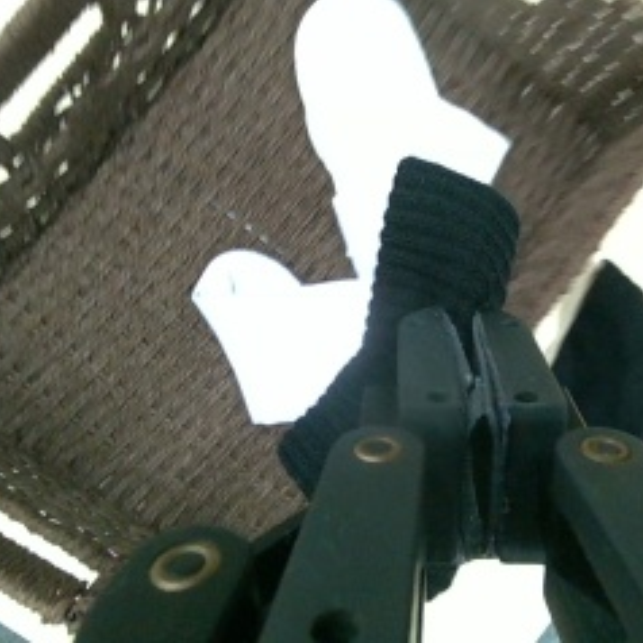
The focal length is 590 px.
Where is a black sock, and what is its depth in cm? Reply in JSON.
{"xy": [428, 285], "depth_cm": 12.8}
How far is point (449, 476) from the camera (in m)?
0.08
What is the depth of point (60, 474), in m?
0.35
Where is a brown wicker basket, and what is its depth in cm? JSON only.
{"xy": [33, 393], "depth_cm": 34.9}
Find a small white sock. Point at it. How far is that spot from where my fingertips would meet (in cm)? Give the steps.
Where the fingertips would meet: at (456, 352), depth ≈ 11.2 cm
Small white sock: at (285, 325), depth ≈ 36.6 cm
Forward = object depth − fingertip depth = 36.6 − 11.2 = 25.4 cm
Right of the fingertips ≈ -8.2 cm
Down from the fingertips ≈ -0.2 cm
Total distance = √(forward² + right² + down²) = √(25.4² + (-8.2)² + (-0.2)²) = 26.7 cm
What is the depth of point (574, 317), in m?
0.40
